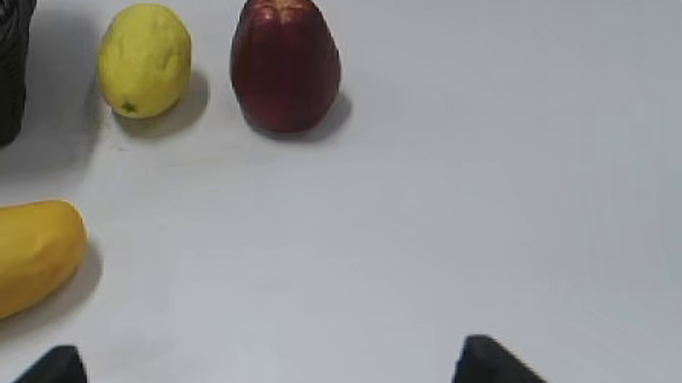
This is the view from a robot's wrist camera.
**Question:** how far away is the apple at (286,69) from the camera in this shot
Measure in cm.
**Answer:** I'd say 45.7 centimetres.

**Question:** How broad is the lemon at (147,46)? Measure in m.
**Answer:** Probably around 0.057 metres.

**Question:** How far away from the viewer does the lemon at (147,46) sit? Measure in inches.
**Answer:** Approximately 18.3 inches.

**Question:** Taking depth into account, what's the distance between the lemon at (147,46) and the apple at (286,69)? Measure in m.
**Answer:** roughly 0.088 metres

